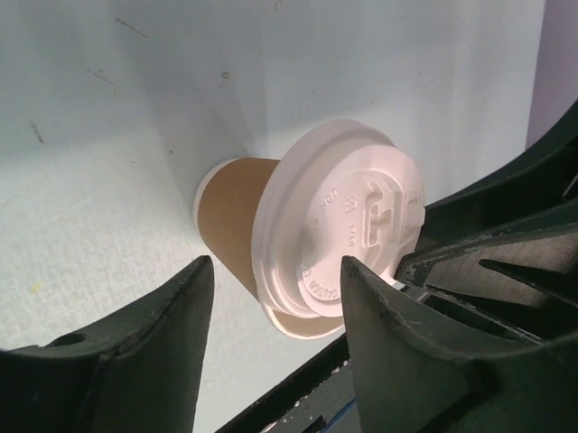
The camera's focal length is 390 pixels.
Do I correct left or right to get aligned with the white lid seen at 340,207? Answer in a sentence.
With respect to the fingers, the white lid seen at 340,207 is located on the right.
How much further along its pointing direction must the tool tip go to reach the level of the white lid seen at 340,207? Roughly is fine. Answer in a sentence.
Measured along the approach axis, the fingertips are short of the white lid seen at 340,207 by 2 cm.
